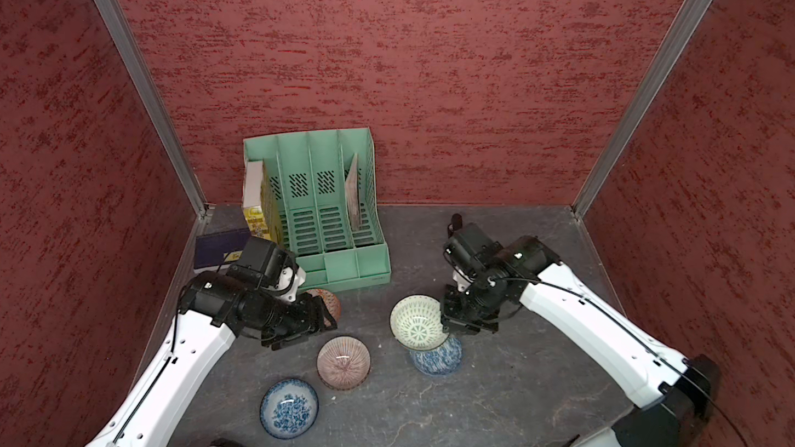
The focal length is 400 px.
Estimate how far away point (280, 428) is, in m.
0.81
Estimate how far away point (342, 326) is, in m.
0.98
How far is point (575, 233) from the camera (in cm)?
119.6
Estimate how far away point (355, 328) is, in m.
0.97
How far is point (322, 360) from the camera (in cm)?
86.1
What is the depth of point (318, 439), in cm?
81.2
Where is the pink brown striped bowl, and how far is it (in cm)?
(343, 361), 88.9 cm
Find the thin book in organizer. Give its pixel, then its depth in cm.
(354, 204), 112.5 cm
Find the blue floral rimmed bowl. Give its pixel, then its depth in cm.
(289, 408), 83.9 cm
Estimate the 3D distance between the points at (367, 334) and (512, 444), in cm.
38.5
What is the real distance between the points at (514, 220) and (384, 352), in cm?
58.8
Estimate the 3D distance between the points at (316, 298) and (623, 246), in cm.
87.4
